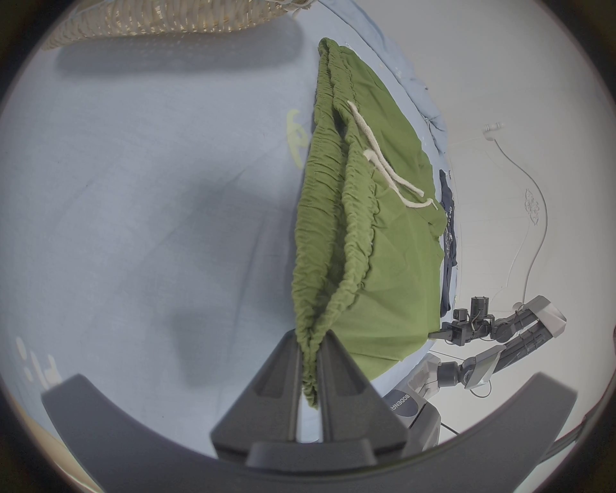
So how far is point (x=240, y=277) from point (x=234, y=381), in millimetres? 66
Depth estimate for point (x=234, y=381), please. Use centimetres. 7.9
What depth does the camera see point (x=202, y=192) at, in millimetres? 76
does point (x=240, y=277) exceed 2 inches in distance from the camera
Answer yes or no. yes
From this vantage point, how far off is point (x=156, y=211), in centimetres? 6.2
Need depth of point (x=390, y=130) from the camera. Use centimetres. 16.0
